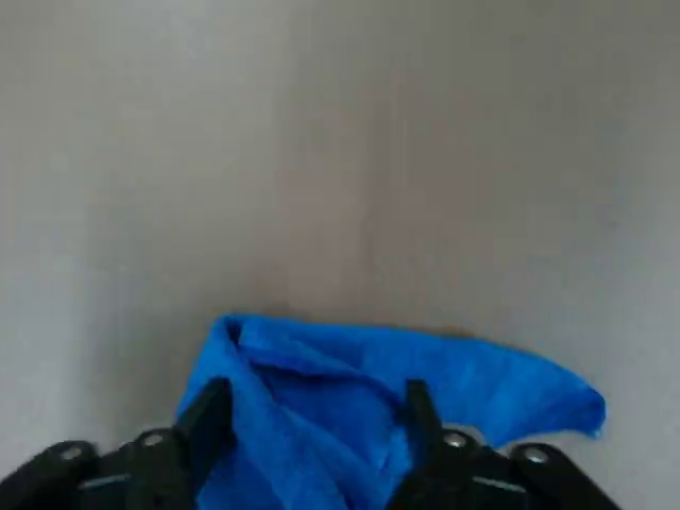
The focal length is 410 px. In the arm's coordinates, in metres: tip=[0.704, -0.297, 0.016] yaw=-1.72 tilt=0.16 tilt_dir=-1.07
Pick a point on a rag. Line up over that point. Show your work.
Rag: pixel (351, 409)
Where the gripper would land: (320, 394)
Offset right in the picture ≈ 0.011 m
Offset up in the picture ≈ -0.005 m
Picture right, in the arm's axes = (cos(yaw), sin(yaw)) = (cos(-1.72), sin(-1.72)) = (-0.149, -0.989)
Picture up, in the arm's axes = (-sin(yaw), cos(yaw)) = (0.989, -0.149)
Move = offset right · picture right + offset up · picture up = 0.011 · (-0.149, -0.989) + (-0.005) · (0.989, -0.149) = (-0.007, -0.010) m
Goal = tip + move = (0.704, -0.297) + (-0.007, -0.010) = (0.697, -0.307) m
Length of the move = √((-0.007)² + (-0.010)²) = 0.012 m
Already lined up (within 0.02 m)? 0.012 < 0.02, so yes
